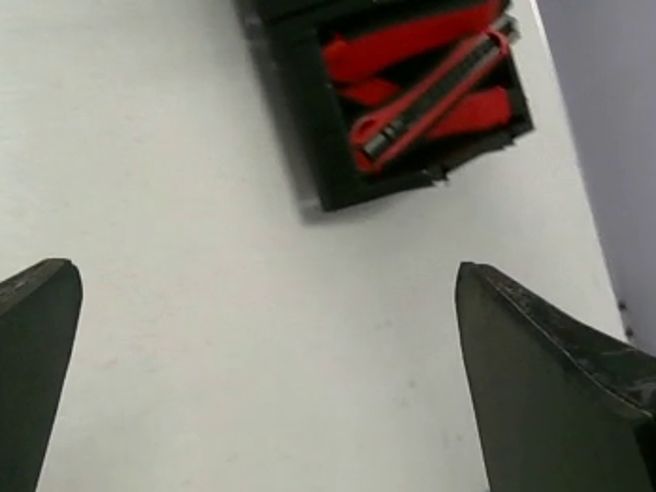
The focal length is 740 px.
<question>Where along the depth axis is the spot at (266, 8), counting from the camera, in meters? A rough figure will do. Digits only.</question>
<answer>0.44</answer>
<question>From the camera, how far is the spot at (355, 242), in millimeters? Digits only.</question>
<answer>508</answer>
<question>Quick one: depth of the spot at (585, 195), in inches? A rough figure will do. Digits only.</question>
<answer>30</answer>
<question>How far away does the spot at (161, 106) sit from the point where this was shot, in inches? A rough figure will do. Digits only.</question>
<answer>16</answer>
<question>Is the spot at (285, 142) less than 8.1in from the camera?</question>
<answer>no</answer>
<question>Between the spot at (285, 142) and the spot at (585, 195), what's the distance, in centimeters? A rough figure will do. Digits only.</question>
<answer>40</answer>
